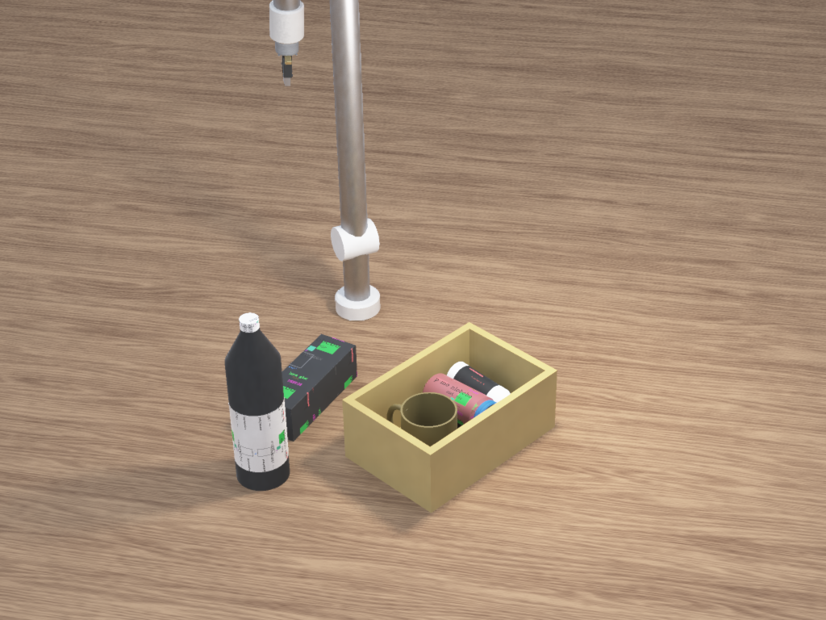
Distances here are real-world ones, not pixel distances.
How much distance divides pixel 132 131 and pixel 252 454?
4.215ft

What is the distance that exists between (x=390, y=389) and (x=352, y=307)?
1.133ft

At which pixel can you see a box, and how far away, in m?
(316, 381), 2.708 m

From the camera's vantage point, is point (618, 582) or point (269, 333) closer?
point (618, 582)

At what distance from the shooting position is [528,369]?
267.0 centimetres

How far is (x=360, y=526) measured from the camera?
8.242ft

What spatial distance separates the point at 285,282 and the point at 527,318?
0.477 meters

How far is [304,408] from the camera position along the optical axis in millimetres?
2688

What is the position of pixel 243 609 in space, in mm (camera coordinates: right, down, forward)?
(-252, 445, 2368)

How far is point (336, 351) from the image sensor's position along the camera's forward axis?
2.777 metres

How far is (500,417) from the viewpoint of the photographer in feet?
8.435

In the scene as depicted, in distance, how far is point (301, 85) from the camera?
376.5 centimetres

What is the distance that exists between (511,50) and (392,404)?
58.80 inches

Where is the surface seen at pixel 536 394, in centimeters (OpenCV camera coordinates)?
(20.4, 13.9, 262.3)

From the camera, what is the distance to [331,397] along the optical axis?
2767mm

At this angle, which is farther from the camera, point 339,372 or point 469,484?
point 339,372

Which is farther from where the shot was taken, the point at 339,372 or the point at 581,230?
the point at 581,230

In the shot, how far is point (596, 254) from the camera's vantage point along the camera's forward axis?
10.317 ft
